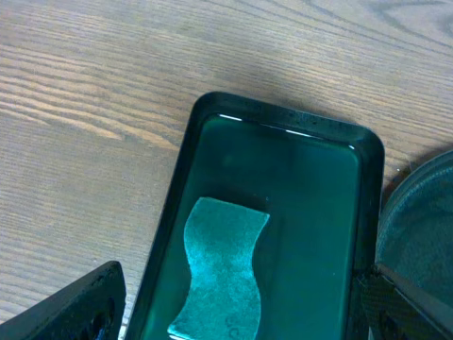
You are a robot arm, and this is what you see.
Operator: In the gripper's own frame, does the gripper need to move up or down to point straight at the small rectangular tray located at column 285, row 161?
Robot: Shift down.
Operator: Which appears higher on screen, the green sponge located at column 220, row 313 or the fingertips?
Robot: The fingertips are higher in the picture.
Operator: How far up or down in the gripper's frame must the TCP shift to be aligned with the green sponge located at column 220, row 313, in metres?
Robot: Move 0.140 m down.
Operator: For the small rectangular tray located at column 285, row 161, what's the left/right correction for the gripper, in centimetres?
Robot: My estimate is 4.2 cm to the right.
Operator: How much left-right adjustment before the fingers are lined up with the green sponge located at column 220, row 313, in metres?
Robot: 0.020 m to the left, more or less.
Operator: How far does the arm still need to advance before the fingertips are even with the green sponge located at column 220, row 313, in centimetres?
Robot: Around 10.0 cm to go.
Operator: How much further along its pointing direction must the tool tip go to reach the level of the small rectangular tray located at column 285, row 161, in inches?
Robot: About 8.7 in, forward only.
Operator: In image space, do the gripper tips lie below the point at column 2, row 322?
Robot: No.
